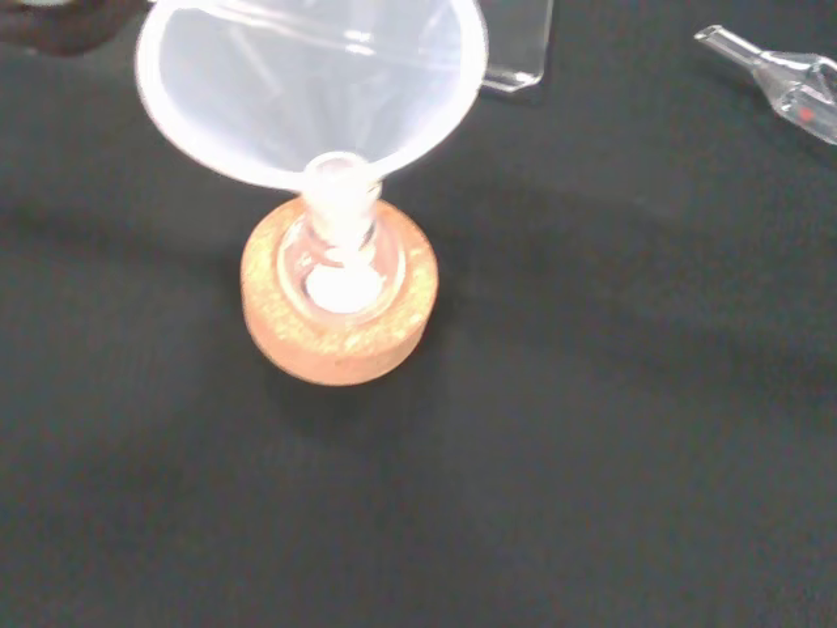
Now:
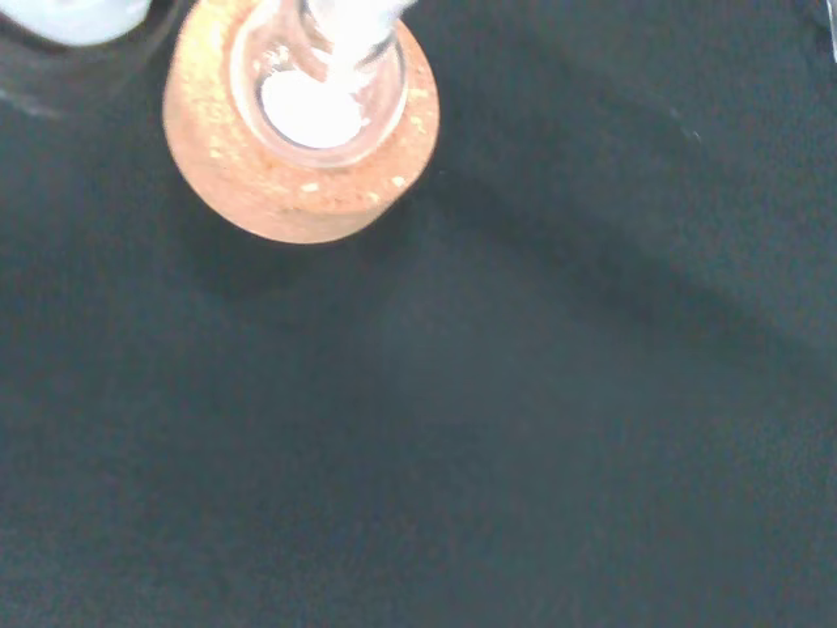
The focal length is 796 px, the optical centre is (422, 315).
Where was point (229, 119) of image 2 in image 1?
[286, 311]
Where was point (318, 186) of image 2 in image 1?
[358, 338]
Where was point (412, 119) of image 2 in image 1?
[415, 272]
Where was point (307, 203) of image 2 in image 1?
[353, 352]
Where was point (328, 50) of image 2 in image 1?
[336, 247]
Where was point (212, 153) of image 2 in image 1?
[280, 337]
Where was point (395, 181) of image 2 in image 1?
[413, 318]
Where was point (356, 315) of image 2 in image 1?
[415, 426]
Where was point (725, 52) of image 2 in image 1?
[672, 140]
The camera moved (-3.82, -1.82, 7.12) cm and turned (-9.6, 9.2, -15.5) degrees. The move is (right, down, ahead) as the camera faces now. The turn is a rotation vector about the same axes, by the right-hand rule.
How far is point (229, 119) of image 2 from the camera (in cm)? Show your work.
Match in image 1: (286, 311)
Lens distortion: small
With the camera's turn undone = (286, 311) rotated by (9.6, -9.2, 15.5) degrees = (172, 118)
Disparity in x = 172 - 229 = -57 px
Pixels from centre = 172 - 422 = -250 px
Depth = (focal length · move right - pixels from centre · move ahead) / disparity = (796 · (-3.82) - (-250) · 7.12) / (-57) = (-3040.72 - (-1780)) / (-57) = -1260.72 / (-57) = 22.1 cm
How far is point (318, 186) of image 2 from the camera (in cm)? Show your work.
Match in image 1: (358, 338)
Lens distortion: small
With the camera's turn undone = (358, 338) rotated by (9.6, -9.2, 15.5) degrees = (241, 168)
Disparity in x = 241 - 318 = -77 px
Pixels from centre = 241 - 422 = -181 px
Depth = (focal length · move right - pixels from centre · move ahead) / disparity = (796 · (-3.82) - (-181) · 7.12) / (-77) = (-3040.72 - (-1288.72)) / (-77) = -1752 / (-77) = 22.8 cm
